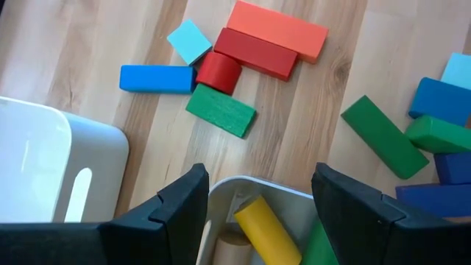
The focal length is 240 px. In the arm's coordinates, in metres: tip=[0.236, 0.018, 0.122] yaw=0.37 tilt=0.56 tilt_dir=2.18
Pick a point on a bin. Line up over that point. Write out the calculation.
Bin: pixel (106, 158)
Going straight down, the gripper lands at: (267, 179)
Error right in the image ≈ -0.138 m
Error up in the image ≈ 0.017 m
Image right, in the arm's axes = (cos(yaw), sin(yaw)) = (cos(0.37), sin(0.37)) = (0.932, 0.362)
Image up, in the arm's axes = (-sin(yaw), cos(yaw)) = (-0.362, 0.932)
Move = error right × image right + error up × image up = -0.138 × (0.932, 0.362) + 0.017 × (-0.362, 0.932) = (-0.135, -0.034) m
New position = tip + move = (0.236, 0.018) + (-0.135, -0.034) = (0.101, -0.016) m
Length of the move = √((-0.135)² + (-0.034)²) = 0.139 m
Lined up already (within 0.02 m)? 0.139 ≥ 0.02, so no
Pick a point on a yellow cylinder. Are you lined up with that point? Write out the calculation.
Yellow cylinder: pixel (266, 230)
Going straight down, the gripper lands at: (267, 179)
Error right in the image ≈ -0.002 m
Error up in the image ≈ -0.040 m
Image right, in the arm's axes = (cos(yaw), sin(yaw)) = (cos(0.37), sin(0.37)) = (0.932, 0.362)
Image up, in the arm's axes = (-sin(yaw), cos(yaw)) = (-0.362, 0.932)
Move = error right × image right + error up × image up = -0.002 × (0.932, 0.362) + (-0.040) × (-0.362, 0.932) = (0.013, -0.038) m
New position = tip + move = (0.236, 0.018) + (0.013, -0.038) = (0.249, -0.020) m
Length of the move = √(0.013² + (-0.038)²) = 0.040 m
Lined up (within 0.02 m)? 0.040 ≥ 0.02, so no
